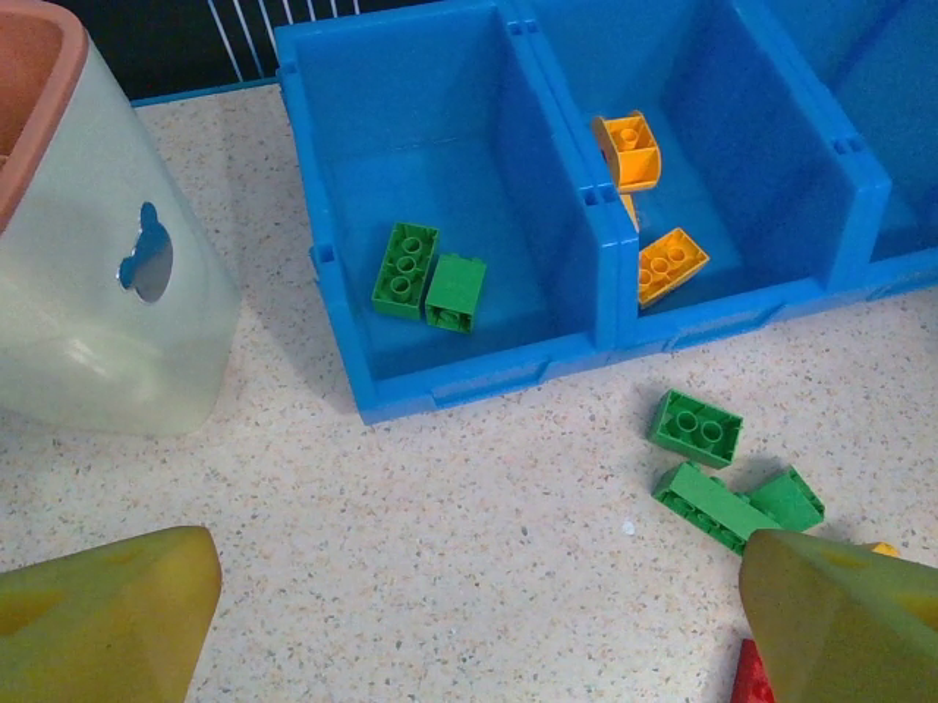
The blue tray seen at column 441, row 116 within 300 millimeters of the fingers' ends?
No
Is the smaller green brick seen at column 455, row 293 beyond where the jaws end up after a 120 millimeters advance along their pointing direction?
Yes
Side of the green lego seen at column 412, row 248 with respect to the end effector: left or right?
Left
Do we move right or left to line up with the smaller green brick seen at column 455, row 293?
Left
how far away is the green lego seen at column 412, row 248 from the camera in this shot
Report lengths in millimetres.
~403 millimeters
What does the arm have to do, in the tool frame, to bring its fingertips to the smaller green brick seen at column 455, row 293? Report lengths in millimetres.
15 millimeters to the left, 62 millimeters down, 276 millimeters forward
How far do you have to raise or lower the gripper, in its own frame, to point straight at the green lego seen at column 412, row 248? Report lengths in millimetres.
46 millimeters down
